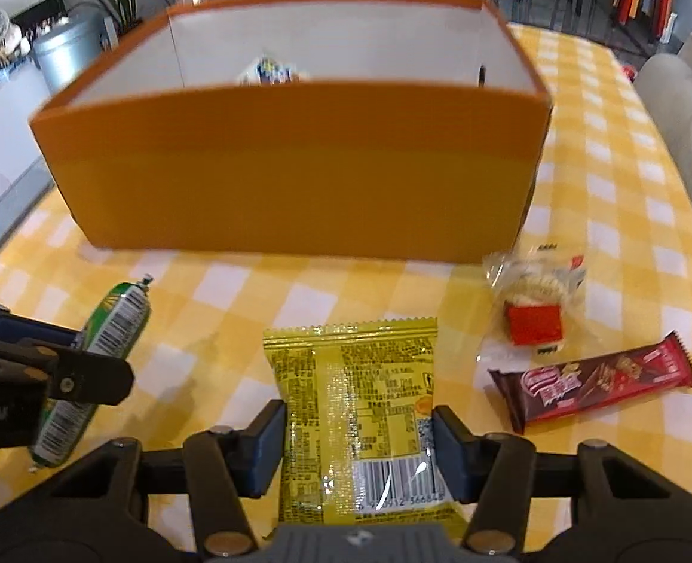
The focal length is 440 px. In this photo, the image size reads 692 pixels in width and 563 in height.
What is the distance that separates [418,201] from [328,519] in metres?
0.167

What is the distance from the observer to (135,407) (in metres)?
0.214

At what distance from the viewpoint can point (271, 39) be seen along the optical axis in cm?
36.6

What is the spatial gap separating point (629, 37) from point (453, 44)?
2502 mm

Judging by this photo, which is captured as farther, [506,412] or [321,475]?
[506,412]

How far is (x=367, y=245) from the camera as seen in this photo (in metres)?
0.264

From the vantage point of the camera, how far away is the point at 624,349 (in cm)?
21.8

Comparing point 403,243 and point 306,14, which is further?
point 306,14

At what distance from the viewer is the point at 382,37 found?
0.356 m

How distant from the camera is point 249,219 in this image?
0.258m

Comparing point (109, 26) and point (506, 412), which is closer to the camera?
point (506, 412)

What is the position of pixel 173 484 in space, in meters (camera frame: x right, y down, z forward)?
(-0.038, 0.043, 0.085)

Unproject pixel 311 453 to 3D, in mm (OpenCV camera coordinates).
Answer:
(-11, 53, 131)

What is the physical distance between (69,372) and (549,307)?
20.4 cm

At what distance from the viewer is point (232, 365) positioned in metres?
0.228

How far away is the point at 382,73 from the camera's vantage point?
38.3cm

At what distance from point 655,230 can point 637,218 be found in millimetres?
17

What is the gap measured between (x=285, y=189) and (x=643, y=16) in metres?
2.875

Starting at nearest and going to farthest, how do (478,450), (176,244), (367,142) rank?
(478,450) → (367,142) → (176,244)

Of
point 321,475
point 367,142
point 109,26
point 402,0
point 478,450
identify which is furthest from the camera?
point 109,26

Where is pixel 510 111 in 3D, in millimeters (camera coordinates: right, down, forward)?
(75, -79, 188)

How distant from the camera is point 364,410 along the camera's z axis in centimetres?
13.7

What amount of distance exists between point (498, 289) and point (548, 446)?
8.8 cm
